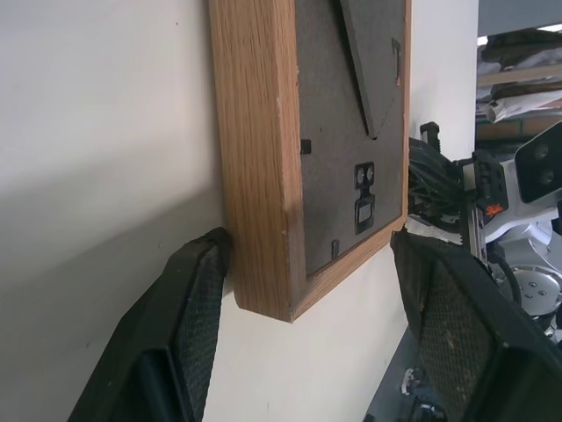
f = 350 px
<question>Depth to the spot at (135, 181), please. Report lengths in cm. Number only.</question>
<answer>8.4</answer>
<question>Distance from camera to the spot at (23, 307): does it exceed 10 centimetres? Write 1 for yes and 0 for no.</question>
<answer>0</answer>
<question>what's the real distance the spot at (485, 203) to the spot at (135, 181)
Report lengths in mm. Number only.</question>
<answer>220</answer>
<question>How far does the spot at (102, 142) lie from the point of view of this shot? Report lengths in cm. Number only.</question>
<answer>7.6</answer>
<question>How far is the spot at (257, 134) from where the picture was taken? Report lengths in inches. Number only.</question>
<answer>3.6</answer>
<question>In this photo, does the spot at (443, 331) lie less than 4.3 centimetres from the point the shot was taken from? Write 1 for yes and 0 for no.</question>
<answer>0</answer>
